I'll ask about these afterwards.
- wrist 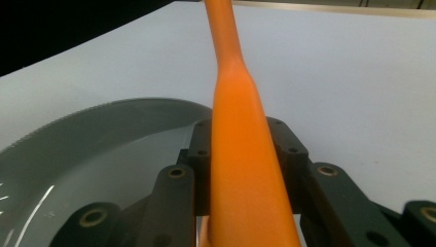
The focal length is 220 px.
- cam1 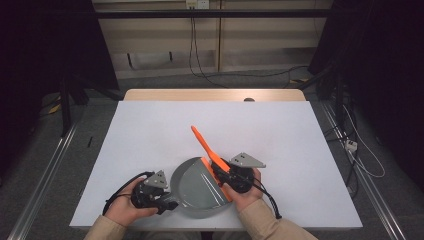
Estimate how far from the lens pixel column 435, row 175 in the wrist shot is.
~12.8 cm

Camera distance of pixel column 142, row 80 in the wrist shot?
~25.9 cm

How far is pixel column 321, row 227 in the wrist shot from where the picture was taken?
~6.1 cm

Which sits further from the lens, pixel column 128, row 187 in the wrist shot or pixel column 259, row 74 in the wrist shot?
pixel column 259, row 74 in the wrist shot

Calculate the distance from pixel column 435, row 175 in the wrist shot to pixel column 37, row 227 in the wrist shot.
~22.7 cm

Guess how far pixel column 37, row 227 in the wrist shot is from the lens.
~12.3 cm

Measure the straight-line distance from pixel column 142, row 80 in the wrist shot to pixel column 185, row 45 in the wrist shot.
~9.6 cm

